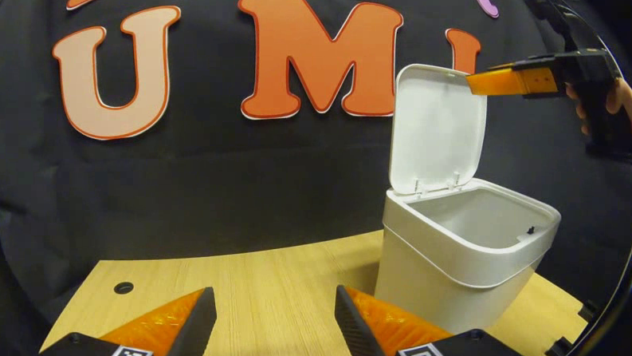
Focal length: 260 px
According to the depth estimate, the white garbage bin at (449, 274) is 10.2cm from the camera.
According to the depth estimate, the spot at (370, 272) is 27.7cm from the camera.
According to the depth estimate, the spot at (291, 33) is 20.2cm from the camera.
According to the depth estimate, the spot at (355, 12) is 21.0cm from the camera.
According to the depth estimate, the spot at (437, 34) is 24.7cm from the camera.
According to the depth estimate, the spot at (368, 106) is 26.1cm from the camera.
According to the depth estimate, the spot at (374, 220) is 33.9cm from the camera.
